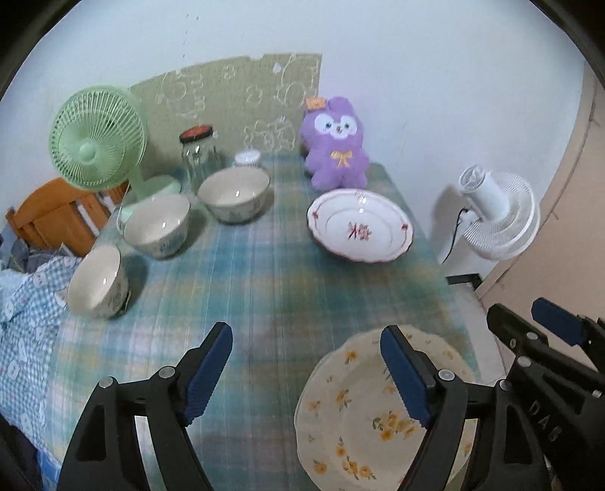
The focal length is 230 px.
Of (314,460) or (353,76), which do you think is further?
(353,76)

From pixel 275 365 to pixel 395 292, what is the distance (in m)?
0.195

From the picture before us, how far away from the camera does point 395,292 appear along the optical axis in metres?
0.318

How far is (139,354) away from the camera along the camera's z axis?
0.797ft

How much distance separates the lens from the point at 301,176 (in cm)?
50.3

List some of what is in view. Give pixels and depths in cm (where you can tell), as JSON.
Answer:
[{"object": "white fan", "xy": [495, 219], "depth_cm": 48.1}, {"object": "red plate", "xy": [359, 226], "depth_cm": 39.5}, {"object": "yellow plate", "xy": [363, 412], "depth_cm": 19.7}, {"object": "purple plush", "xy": [337, 145], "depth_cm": 41.5}, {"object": "glass jar", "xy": [199, 151]}, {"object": "green fan", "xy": [98, 138]}]

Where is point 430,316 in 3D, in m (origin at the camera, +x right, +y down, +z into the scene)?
(0.179, 0.076, 0.293)

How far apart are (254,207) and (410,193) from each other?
1.768 feet

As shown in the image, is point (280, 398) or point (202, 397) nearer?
point (202, 397)

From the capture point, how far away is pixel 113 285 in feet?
0.751

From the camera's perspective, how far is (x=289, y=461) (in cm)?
18.1

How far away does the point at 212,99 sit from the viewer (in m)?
0.405

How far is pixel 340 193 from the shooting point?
1.356 feet

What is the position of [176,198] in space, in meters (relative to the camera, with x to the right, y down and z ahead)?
(-0.222, -0.113, 0.346)

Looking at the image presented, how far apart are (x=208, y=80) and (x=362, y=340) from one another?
0.579m

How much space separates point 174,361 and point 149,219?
251mm

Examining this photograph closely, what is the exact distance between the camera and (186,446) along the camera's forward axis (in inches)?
1.60

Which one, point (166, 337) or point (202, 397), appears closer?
point (202, 397)
